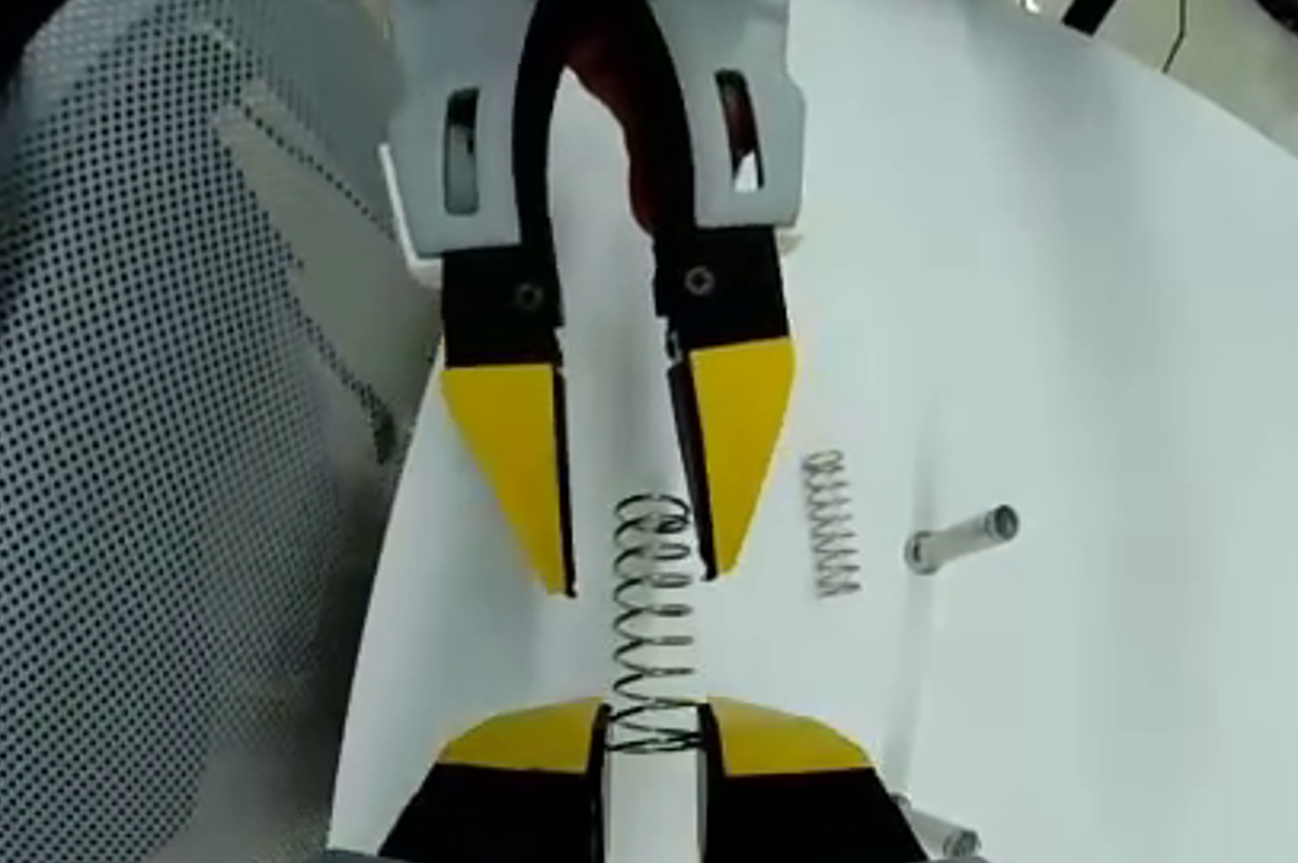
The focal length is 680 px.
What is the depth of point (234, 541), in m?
0.198
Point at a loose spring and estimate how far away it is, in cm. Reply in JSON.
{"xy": [826, 522], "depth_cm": 23.7}
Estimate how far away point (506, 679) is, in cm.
21.2
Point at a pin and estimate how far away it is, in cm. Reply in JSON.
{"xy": [963, 535], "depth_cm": 19.8}
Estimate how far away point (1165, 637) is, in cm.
22.2
